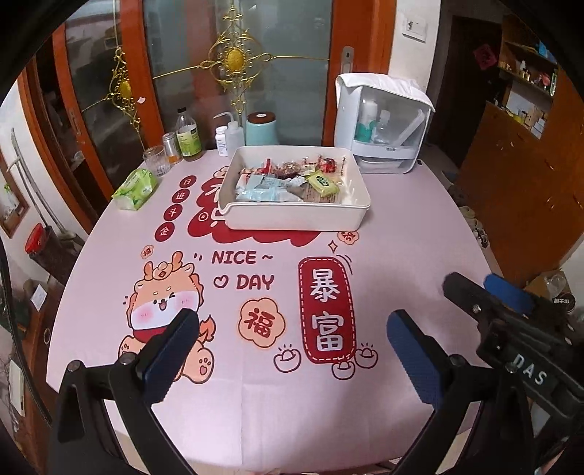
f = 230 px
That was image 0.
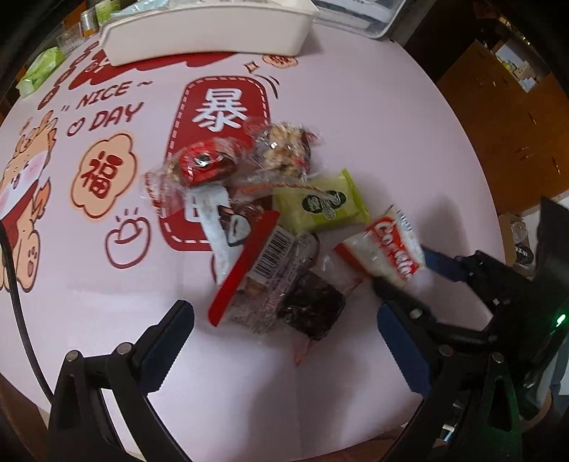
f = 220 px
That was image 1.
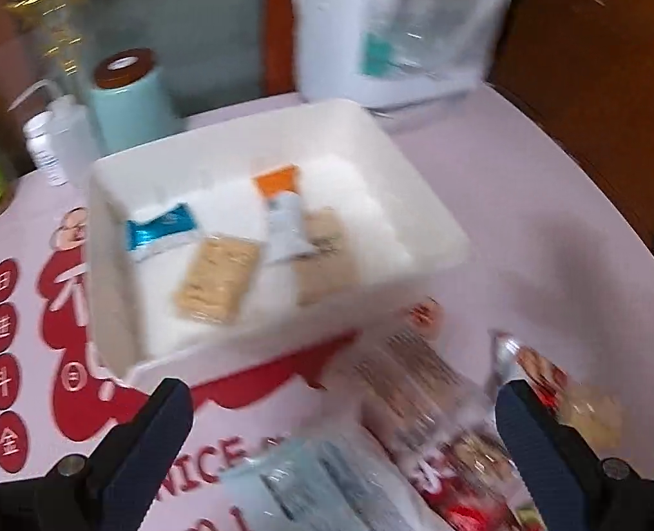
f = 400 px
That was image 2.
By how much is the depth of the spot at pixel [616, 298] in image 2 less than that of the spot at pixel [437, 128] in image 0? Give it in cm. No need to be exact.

193 cm.

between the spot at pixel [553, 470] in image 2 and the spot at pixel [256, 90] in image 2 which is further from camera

The spot at pixel [256, 90] in image 2.

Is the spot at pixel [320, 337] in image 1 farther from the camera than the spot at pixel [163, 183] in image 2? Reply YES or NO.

NO.

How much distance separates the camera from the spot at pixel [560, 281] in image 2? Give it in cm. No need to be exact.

42 cm.

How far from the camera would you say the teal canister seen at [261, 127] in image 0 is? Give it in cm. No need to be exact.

60 cm.

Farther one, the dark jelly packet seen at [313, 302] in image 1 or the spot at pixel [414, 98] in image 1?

The spot at pixel [414, 98] in image 1.

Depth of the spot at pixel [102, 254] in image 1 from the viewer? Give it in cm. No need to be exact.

13 cm.

